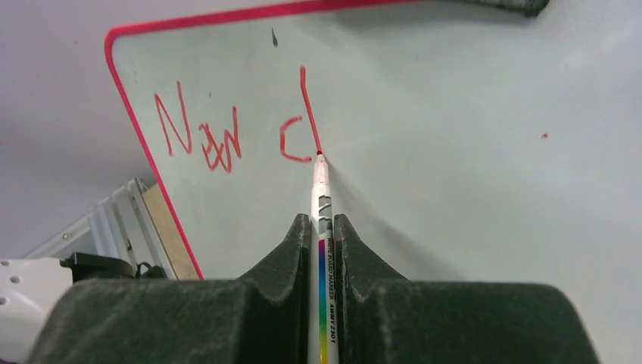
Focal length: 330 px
Of the spot at pixel [203, 127] and the spot at pixel [91, 193], which lies nearer to the camera?
=> the spot at pixel [203, 127]
Of the spot at pixel [565, 58] and the spot at pixel [394, 335], which lies nearer to the camera?
=> the spot at pixel [394, 335]
Of the spot at pixel [106, 258] and the spot at pixel [135, 194], which lies nearer to the camera?
=> the spot at pixel [106, 258]
Please compute the straight-line distance between the spot at pixel [550, 203] and the spot at pixel [203, 127].
=> 21cm
Estimate the camera's range to the spot at pixel [550, 203].
=> 15cm
